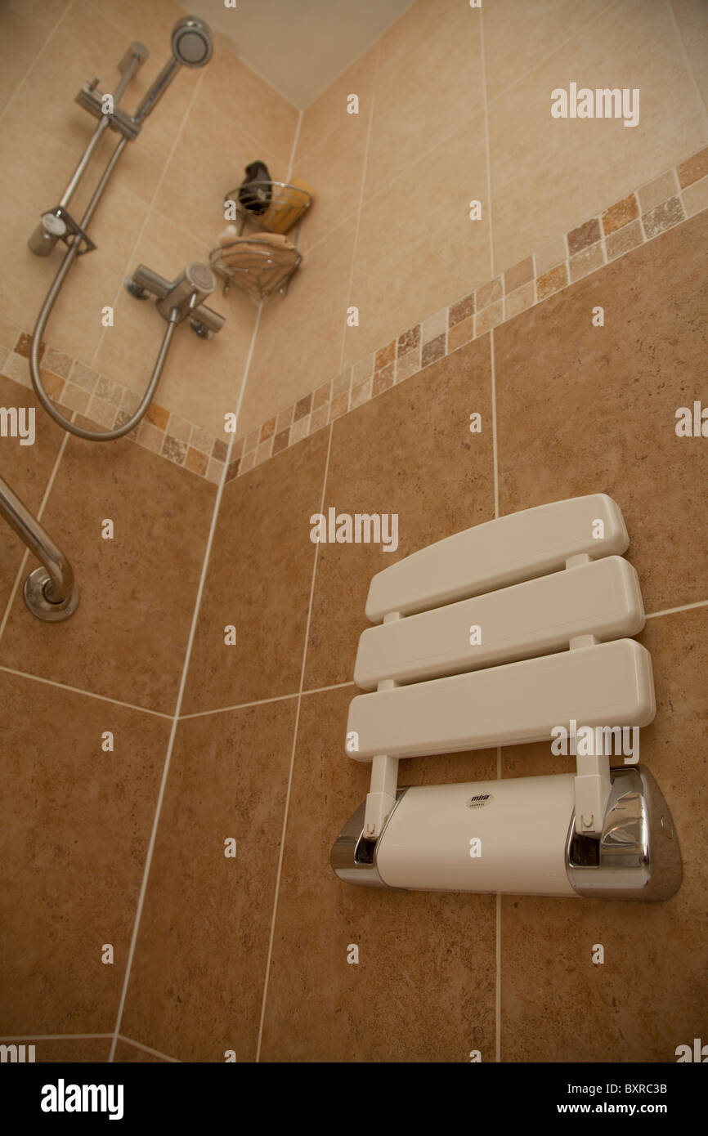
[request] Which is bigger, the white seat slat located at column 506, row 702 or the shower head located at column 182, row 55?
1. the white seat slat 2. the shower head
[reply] 1
